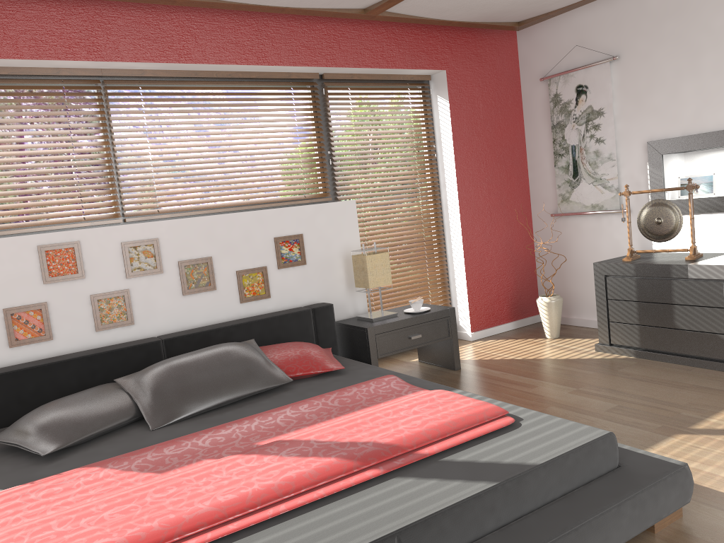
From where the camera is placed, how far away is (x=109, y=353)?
3.24m

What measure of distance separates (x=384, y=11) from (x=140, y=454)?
3106 mm

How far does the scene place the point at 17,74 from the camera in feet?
11.0

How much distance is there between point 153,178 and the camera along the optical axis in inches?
148

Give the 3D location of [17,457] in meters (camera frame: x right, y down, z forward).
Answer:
(-1.39, 0.75, 2.54)

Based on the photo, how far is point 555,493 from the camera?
6.43 feet

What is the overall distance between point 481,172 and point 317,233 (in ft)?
5.32

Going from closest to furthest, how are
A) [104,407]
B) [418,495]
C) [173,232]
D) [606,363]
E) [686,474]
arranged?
[418,495] → [686,474] → [104,407] → [173,232] → [606,363]

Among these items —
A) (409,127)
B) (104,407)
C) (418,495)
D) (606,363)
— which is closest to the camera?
(418,495)

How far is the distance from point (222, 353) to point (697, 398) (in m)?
2.40

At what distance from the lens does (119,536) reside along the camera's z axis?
1668 millimetres

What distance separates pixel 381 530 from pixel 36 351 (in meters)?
2.35

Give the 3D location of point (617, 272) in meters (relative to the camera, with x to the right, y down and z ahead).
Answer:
(1.65, 0.01, 4.05)

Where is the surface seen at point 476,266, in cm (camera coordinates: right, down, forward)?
(91, -4, 498)

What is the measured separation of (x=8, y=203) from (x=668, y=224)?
153 inches

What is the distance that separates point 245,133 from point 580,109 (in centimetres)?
251

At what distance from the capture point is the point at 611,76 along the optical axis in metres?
4.49

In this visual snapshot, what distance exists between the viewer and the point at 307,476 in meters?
1.93

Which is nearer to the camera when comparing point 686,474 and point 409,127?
point 686,474

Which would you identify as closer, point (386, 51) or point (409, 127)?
point (386, 51)

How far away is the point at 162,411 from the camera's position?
108 inches

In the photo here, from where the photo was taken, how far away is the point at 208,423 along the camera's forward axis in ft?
8.80

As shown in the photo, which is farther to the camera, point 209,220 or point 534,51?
point 534,51
